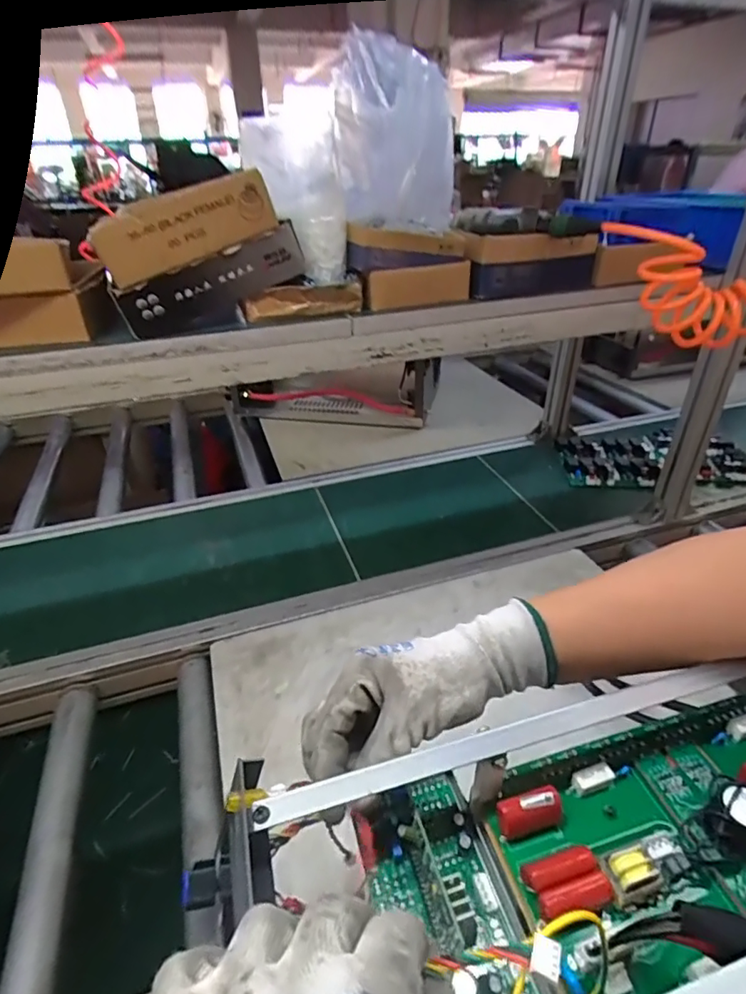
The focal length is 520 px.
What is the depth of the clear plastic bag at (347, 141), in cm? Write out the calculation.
Opposite edges: (341, 47), (445, 231)
Physical size ≈ 22.7 cm
Size in pixels = √((445 − 341)² + (231 − 47)²) = 211 px
Depth = focal length × physical size ÷ size in pixels = 520 × 22.7 ÷ 211 = 55.9 cm
